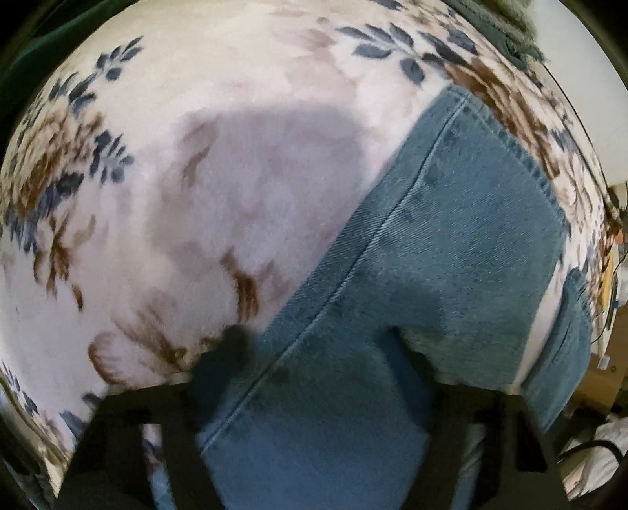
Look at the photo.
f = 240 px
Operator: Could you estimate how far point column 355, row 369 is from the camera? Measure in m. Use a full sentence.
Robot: In camera coordinates, point column 355, row 369 has a depth of 0.112 metres.
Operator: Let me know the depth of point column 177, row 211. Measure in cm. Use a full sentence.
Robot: Point column 177, row 211 appears at a camera distance of 8.1 centimetres.
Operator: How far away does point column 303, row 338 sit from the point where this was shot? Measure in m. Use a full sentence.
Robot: From where the picture was taken, point column 303, row 338 is about 0.106 metres away.
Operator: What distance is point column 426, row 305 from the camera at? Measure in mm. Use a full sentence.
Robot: From the lens, point column 426, row 305 is about 115 millimetres away.
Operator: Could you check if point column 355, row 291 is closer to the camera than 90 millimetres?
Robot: nope
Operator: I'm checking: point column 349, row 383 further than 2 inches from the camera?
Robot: yep
